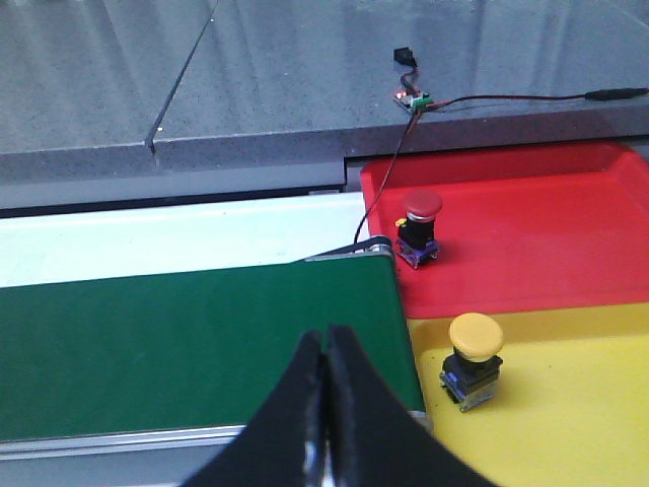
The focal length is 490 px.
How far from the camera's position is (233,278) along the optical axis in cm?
42.5

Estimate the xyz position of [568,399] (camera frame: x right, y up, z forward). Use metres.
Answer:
(0.187, -0.130, 0.390)

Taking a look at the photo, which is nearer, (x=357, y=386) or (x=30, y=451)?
(x=357, y=386)

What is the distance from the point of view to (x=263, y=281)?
0.42 m

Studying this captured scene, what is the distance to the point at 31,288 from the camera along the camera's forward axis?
1.424 feet

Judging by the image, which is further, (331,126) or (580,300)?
(331,126)

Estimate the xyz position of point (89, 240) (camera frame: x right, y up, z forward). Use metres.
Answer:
(-0.277, -0.010, 0.583)

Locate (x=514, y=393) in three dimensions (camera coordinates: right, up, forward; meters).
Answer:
(0.149, -0.128, 0.399)

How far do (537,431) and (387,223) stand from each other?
26.6cm

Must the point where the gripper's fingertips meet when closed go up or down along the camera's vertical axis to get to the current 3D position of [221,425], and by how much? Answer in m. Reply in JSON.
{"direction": "down", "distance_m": 0.094}

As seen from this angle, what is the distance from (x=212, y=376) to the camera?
1.162 feet

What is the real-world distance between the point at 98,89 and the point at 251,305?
1.519ft

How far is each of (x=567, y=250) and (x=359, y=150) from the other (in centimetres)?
24.7

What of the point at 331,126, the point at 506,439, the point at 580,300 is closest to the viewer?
the point at 506,439

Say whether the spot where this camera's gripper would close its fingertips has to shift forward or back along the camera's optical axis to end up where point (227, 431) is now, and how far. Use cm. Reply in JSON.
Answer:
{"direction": "forward", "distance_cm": 20.9}

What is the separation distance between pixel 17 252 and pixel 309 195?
34.5 centimetres

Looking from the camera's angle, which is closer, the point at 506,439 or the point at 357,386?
the point at 357,386

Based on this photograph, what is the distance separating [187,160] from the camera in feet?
1.91

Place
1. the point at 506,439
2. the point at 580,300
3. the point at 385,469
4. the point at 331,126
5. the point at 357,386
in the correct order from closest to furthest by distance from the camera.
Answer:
the point at 385,469, the point at 357,386, the point at 506,439, the point at 580,300, the point at 331,126

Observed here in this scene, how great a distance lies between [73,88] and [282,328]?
0.53 meters

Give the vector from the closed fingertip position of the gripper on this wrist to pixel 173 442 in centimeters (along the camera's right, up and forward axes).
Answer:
(-10.2, -10.7, 21.2)

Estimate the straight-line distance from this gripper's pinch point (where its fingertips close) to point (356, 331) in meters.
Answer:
0.26

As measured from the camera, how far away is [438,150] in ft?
1.96

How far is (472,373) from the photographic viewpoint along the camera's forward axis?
1.205 feet

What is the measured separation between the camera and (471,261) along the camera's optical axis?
1.687ft

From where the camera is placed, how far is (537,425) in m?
0.38

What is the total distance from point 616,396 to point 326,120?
391 mm
